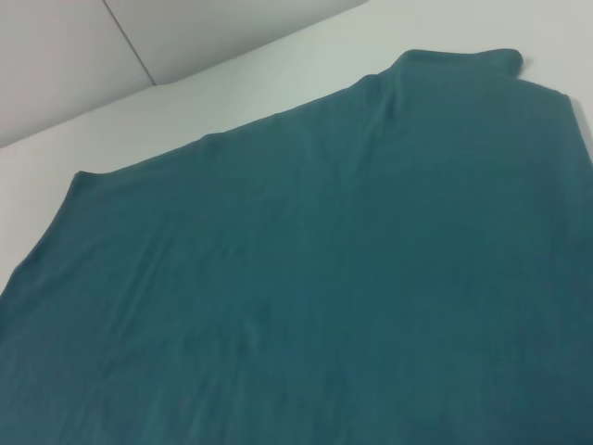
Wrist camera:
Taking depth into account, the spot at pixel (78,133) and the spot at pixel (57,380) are fifty-four centimetres apart.
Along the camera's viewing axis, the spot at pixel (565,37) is fifty centimetres out.
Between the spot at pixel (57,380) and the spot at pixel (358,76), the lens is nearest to the spot at pixel (57,380).
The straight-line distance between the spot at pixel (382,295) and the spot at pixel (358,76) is thirty-four centimetres.
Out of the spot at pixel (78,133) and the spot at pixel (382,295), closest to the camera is the spot at pixel (382,295).
